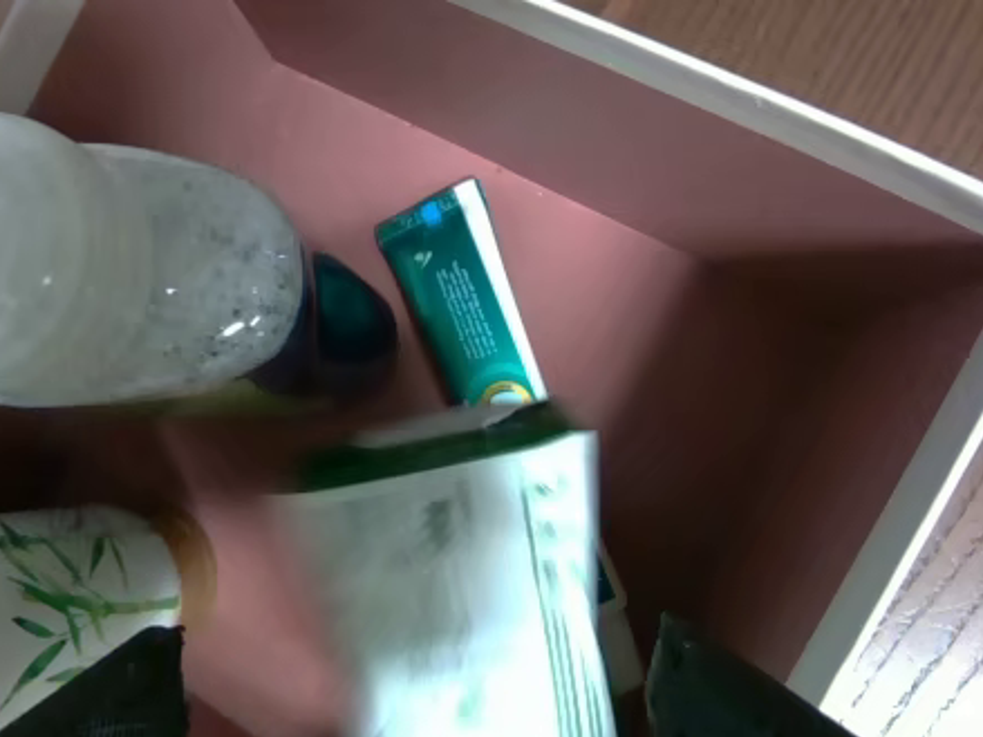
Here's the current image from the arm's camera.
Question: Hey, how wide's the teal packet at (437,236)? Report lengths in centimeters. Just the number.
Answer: 2.8

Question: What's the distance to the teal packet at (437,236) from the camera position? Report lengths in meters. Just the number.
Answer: 0.208

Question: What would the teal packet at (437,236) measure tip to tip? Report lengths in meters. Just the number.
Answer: 0.062

